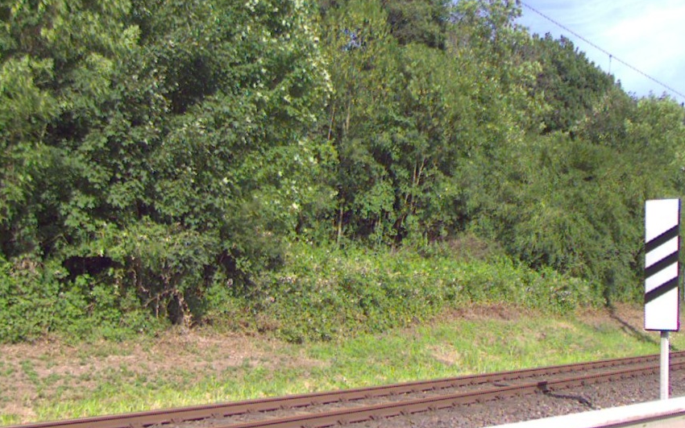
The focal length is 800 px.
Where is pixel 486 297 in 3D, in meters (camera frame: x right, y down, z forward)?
(5.55, 3.19, 31.98)

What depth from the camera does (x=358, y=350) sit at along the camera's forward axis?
22.3 m

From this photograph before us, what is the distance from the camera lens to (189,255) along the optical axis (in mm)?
17567

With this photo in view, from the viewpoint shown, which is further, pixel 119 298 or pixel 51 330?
pixel 119 298

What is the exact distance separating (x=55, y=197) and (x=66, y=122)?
2983 millimetres

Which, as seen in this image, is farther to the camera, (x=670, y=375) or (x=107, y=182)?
(x=107, y=182)

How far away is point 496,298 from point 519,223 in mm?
13530

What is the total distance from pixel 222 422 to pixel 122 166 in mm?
9429

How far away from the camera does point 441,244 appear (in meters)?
41.7

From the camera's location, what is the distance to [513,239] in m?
44.8

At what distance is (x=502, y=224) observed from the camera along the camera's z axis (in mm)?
47091

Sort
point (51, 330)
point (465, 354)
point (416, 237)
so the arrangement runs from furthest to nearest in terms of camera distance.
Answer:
point (416, 237) > point (465, 354) > point (51, 330)

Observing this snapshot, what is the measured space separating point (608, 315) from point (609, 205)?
6449 mm

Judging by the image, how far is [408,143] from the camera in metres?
54.7

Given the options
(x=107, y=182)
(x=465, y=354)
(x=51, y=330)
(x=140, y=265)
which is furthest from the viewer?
(x=465, y=354)

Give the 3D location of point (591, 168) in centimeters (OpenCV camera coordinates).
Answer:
(1414, -239, 4869)

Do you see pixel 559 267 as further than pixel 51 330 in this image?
Yes

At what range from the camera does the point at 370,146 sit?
48.7m

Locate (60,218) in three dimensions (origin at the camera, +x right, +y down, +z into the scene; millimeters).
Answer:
(-6619, 76, 18189)

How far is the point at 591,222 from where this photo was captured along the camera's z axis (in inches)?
1766

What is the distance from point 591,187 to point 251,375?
116 ft

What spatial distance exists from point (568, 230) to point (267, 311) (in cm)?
2584

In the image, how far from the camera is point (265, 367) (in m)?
17.6
